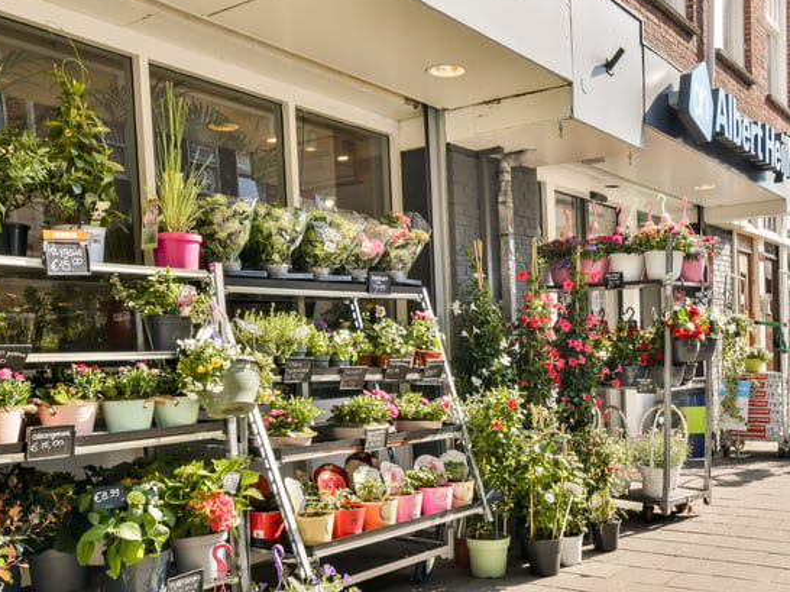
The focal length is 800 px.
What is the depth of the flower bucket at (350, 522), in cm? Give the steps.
Edges: (348, 507), (348, 536)
True size: about 14.4 cm
Size in pixels = 536 - 507 = 29 px
Distance = focal length * true size / size in pixels = 800 * 14.4 / 29 = 397.2 cm
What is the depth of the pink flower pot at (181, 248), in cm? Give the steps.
Edges: (155, 250), (201, 250)
True size: about 21.1 cm
Size in pixels = 201 - 155 = 46 px
Distance = focal length * true size / size in pixels = 800 * 21.1 / 46 = 367.0 cm
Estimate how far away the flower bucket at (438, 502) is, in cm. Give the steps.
Edges: (422, 500), (452, 500)
True size: about 17.3 cm
Size in pixels = 452 - 422 = 30 px
Distance = focal length * true size / size in pixels = 800 * 17.3 / 30 = 461.3 cm
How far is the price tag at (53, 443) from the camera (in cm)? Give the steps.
Edges: (24, 442), (75, 442)
True size: about 18.9 cm
Size in pixels = 75 - 24 = 51 px
Distance = focal length * true size / size in pixels = 800 * 18.9 / 51 = 296.5 cm
